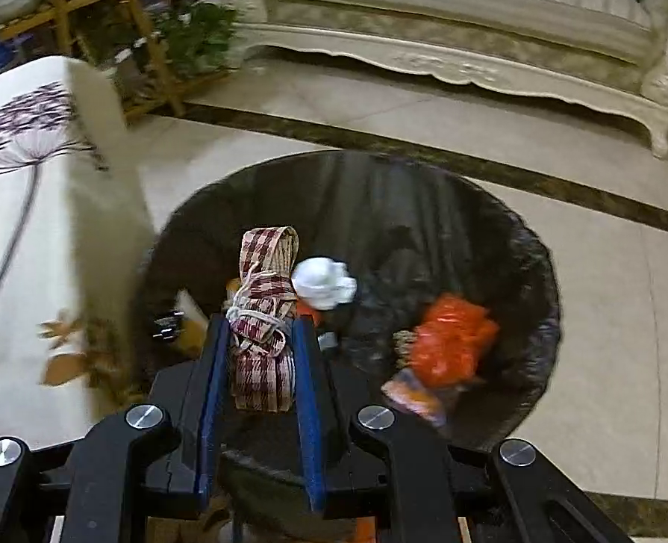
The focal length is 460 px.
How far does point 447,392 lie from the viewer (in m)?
0.291

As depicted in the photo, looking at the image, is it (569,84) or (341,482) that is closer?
(341,482)

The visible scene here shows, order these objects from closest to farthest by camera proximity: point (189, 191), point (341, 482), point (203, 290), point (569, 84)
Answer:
point (341, 482), point (203, 290), point (189, 191), point (569, 84)

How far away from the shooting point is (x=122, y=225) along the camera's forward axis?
28.1 cm

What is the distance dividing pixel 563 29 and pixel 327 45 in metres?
0.786

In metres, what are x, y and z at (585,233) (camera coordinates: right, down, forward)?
(0.663, -0.079, 1.075)

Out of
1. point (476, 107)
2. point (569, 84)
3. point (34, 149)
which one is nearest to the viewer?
point (34, 149)

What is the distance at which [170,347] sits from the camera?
0.268 metres

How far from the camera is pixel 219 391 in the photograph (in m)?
0.089

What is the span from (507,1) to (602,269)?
785mm

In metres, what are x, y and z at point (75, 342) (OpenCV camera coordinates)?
(-0.105, 0.032, 0.168)

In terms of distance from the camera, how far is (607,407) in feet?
2.545

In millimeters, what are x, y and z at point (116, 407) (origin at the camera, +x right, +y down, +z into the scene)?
(-90, 60, 175)

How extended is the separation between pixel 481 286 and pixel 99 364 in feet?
0.900

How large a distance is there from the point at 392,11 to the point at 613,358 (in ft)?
3.789

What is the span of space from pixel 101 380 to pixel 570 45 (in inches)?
57.74

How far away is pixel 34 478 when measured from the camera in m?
0.060

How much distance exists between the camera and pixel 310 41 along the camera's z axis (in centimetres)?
142.2

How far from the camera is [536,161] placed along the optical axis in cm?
125.2

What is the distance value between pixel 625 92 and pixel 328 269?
4.565 ft

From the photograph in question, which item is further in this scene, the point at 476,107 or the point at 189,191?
the point at 476,107

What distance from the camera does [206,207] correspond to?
0.341m

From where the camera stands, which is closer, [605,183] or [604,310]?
[604,310]
